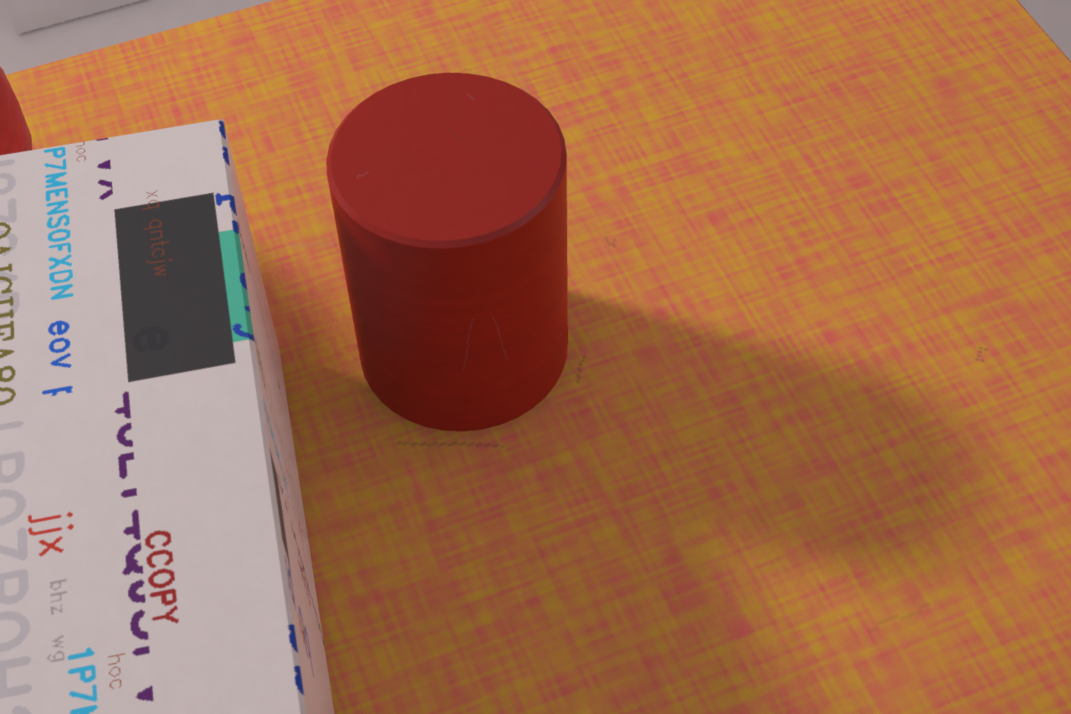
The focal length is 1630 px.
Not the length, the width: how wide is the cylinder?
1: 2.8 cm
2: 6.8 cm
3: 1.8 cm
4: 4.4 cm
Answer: 4
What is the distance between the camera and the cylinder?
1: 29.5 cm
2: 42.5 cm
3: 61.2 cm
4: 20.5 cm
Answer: 1
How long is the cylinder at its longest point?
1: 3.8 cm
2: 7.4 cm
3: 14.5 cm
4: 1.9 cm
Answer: 2
